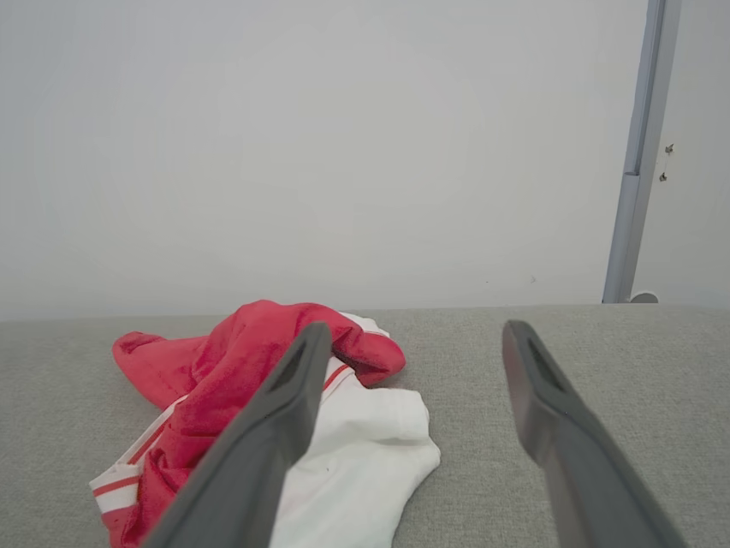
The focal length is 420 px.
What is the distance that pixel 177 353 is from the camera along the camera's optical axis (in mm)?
352

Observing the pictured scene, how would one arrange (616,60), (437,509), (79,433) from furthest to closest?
(616,60) > (79,433) > (437,509)

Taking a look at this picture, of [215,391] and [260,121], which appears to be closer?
[215,391]

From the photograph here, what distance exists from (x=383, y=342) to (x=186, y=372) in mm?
151

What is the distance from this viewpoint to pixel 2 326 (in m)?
0.554

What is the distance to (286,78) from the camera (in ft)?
1.658

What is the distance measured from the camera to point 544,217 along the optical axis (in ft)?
1.800

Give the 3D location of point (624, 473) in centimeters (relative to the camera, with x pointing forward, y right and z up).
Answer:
(6.2, 3.9, -3.1)

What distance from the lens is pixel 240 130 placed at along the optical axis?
539mm

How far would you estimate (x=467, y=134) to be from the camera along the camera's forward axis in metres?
0.514

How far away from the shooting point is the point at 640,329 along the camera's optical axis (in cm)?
37.7

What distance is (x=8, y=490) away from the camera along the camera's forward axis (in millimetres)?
293

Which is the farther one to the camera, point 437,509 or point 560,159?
point 560,159

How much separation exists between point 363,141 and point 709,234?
53.1cm

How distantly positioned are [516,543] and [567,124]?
1.507ft

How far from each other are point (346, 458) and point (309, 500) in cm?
2.8

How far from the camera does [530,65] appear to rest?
1.546ft

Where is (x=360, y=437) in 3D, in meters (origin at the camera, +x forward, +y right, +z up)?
(0.254, -0.002, -0.096)

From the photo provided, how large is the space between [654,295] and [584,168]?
0.272m

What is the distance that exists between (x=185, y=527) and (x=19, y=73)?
67.3 centimetres

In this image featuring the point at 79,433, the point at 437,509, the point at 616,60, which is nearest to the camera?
the point at 437,509

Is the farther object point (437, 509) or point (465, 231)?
point (465, 231)

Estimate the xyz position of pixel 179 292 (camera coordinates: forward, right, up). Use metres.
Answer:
(0.651, -0.272, -0.027)
